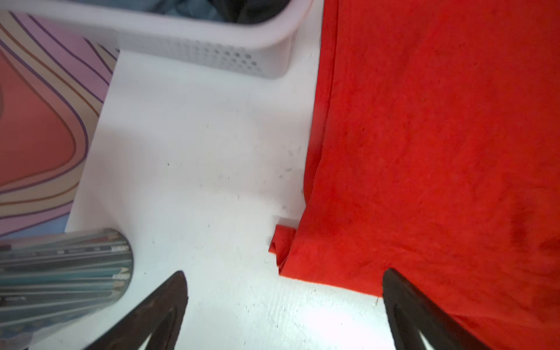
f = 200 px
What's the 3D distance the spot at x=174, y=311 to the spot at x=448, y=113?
26.3 cm
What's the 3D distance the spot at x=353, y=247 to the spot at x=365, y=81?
16.4 cm
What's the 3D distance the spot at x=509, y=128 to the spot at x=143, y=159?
39.3 cm
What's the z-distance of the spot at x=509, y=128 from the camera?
18.4 cm
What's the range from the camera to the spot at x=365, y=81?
21.3 cm
